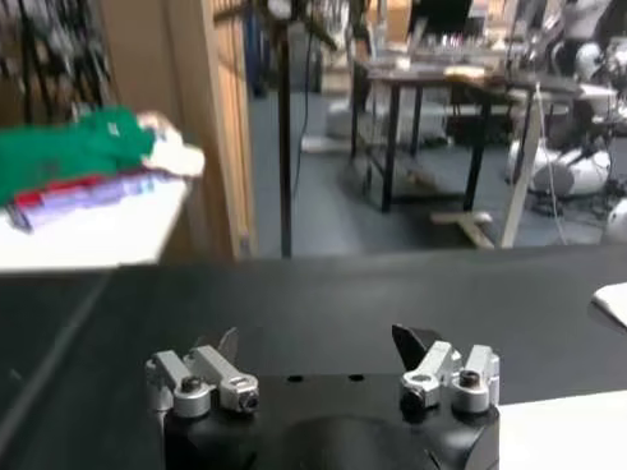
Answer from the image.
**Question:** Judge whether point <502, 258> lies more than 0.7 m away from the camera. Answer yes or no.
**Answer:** no

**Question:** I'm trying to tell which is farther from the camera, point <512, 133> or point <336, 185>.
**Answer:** point <512, 133>

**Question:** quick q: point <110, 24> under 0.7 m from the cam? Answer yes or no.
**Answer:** no

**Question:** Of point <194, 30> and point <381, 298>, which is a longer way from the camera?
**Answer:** point <194, 30>

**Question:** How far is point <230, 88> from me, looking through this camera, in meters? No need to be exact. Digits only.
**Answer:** 1.6

